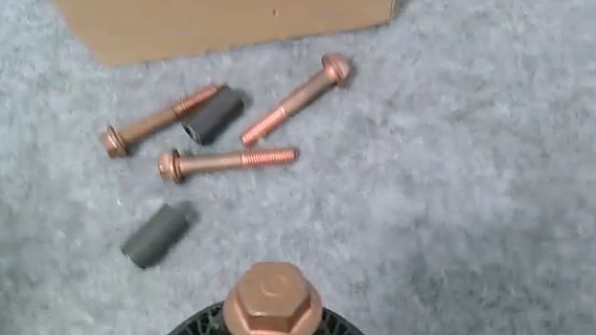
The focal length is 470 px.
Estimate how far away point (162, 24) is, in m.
0.269
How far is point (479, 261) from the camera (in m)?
0.239
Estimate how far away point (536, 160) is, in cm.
25.3
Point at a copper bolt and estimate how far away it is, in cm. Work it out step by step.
Pixel: (335, 73)
Edge pixels: (264, 136), (345, 58)
Span in pixels = √((345 − 264)² + (136 − 58)²) = 112 px
Actual span ≈ 6.5 cm
Depth = focal length × actual span ÷ span in pixels = 470 × 6.5 ÷ 112 = 27.3 cm
